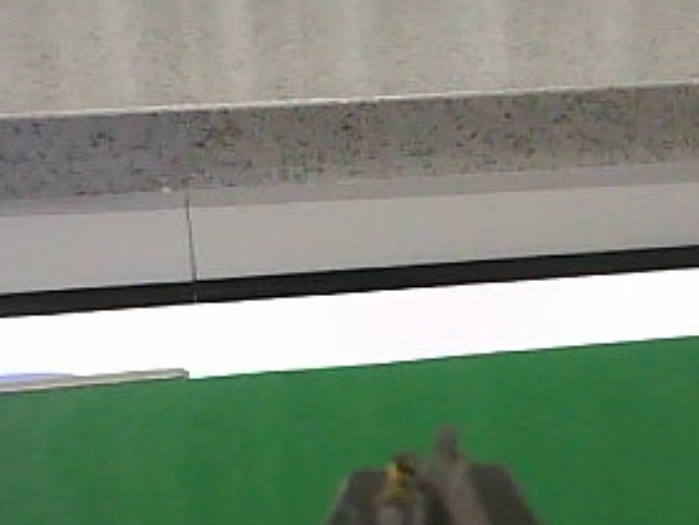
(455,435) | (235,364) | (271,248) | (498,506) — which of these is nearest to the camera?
(498,506)

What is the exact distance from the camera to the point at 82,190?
1.796ft

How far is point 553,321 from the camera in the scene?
1.726 feet

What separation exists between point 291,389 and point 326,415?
1.8 centimetres

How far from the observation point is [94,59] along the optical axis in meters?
0.604

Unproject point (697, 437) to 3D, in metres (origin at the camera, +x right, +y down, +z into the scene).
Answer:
(0.097, 0.049, 0.341)

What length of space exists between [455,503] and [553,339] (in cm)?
41.2

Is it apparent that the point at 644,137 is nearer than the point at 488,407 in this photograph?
No

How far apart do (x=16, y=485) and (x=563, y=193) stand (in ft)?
1.011

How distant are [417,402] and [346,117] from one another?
205mm

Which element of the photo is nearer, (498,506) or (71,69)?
(498,506)

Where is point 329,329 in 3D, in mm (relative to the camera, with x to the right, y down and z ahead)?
(-9, 29, 534)

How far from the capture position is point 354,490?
11.3 cm

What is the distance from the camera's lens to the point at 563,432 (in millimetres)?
347

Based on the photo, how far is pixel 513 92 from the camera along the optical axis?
542 millimetres

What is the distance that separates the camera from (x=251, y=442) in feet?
1.148

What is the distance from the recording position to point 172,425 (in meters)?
0.359
